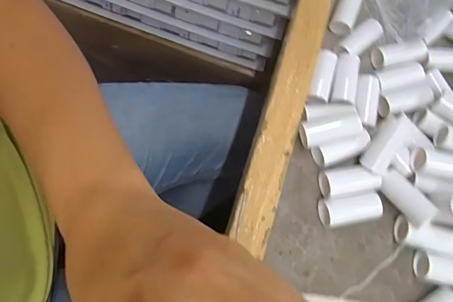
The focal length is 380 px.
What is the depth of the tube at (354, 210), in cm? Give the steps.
Edges: (318, 215), (383, 206)
Physical size ≈ 5.1 cm
Size in pixels = √((383 − 318)² + (215 − 206)²) = 66 px
Distance = focal length × physical size / size in pixels = 380 × 5.1 / 66 = 29.4 cm
